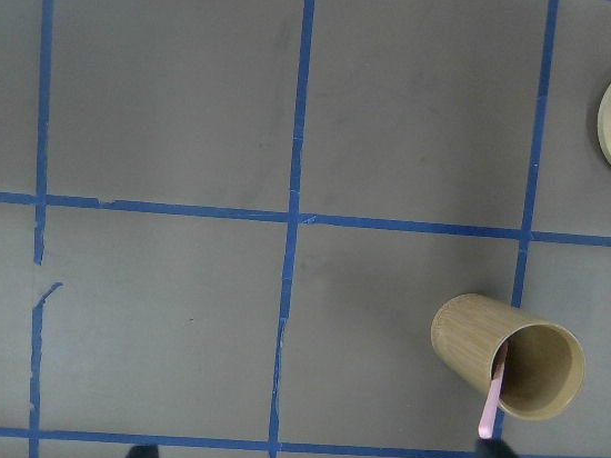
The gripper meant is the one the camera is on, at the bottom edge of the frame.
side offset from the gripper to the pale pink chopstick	right by 0.148m
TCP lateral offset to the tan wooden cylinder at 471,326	right by 0.158m
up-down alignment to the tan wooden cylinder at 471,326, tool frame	down by 0.027m
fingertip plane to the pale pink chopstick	0.214m
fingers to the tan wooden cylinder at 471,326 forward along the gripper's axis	0.290m
